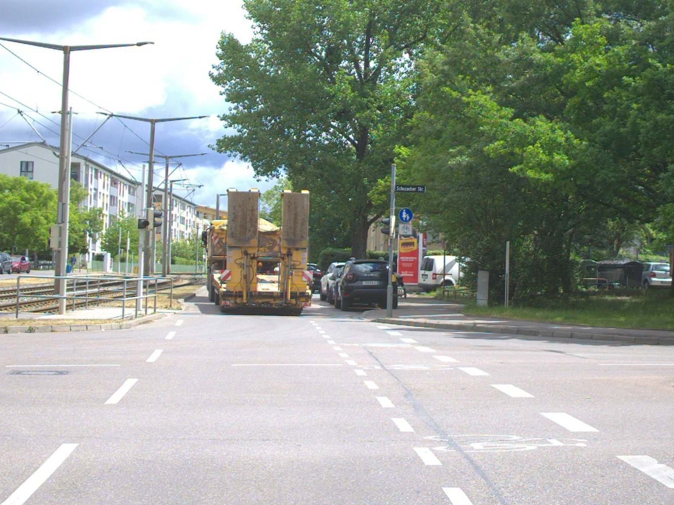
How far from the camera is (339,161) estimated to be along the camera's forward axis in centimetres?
7707

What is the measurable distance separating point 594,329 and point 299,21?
46.2 metres

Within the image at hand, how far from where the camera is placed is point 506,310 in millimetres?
39687

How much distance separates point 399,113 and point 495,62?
31.9 metres

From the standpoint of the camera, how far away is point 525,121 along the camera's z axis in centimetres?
4392

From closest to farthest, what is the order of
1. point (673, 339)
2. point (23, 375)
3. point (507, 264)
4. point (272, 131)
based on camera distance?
point (23, 375)
point (673, 339)
point (507, 264)
point (272, 131)

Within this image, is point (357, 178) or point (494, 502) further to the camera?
point (357, 178)

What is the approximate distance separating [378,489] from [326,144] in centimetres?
6856

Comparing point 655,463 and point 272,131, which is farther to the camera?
point 272,131

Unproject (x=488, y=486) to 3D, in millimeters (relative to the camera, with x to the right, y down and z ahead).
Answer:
(991, 1519, 9478)

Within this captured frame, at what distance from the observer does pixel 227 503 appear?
28.6 feet

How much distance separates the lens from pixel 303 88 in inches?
3106

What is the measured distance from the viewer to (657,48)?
37771mm

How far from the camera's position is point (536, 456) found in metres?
10.9

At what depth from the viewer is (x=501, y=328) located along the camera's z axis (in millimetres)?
32339

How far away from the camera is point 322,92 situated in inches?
2990

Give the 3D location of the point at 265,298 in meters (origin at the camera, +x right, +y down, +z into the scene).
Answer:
(-1.96, 1.28, 40.12)

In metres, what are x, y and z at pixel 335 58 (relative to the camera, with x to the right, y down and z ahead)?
(-0.07, -10.55, 79.55)

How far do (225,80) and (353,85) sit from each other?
8.32 m

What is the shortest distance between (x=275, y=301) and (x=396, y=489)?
30878 mm

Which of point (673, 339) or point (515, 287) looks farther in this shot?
point (515, 287)

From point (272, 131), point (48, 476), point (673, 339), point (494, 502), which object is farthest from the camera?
point (272, 131)

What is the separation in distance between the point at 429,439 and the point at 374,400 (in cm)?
311
